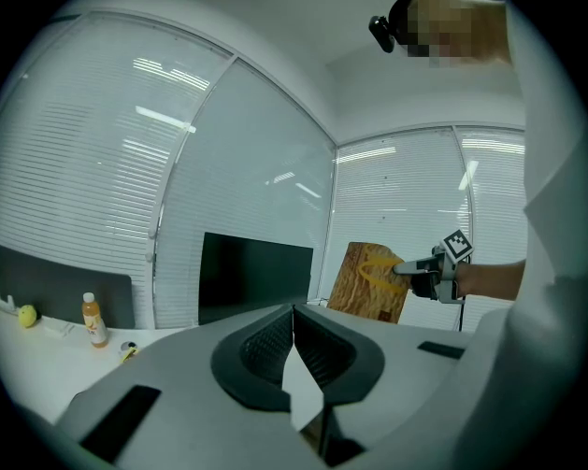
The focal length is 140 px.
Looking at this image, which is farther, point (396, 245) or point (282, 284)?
point (396, 245)

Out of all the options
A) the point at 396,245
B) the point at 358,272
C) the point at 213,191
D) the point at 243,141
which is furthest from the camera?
the point at 396,245

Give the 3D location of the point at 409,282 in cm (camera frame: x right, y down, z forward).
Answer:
(29.2, 12.1, 28.7)

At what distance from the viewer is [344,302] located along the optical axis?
335 millimetres

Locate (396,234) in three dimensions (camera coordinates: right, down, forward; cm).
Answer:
(78.0, -0.7, 93.4)

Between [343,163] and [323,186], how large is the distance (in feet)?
1.294

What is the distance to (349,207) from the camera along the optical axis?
1235 mm

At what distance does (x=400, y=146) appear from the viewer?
0.949 metres

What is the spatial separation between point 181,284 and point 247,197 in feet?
1.731

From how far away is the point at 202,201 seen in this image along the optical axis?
55.7 cm

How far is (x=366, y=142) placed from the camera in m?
1.171

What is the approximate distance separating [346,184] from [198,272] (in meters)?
1.357

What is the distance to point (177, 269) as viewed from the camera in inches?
19.26

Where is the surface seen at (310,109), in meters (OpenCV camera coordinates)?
(0.160, -1.194, 1.076)

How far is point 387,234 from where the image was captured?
98.2cm

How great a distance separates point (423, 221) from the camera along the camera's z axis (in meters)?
0.807

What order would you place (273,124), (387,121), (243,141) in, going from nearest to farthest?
(243,141)
(273,124)
(387,121)

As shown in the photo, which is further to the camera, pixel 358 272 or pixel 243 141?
pixel 243 141

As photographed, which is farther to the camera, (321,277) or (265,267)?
(321,277)

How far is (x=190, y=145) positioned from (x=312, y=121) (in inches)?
43.30

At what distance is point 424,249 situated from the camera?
784mm

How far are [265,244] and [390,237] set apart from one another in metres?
0.932

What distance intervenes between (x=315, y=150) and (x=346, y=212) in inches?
24.62
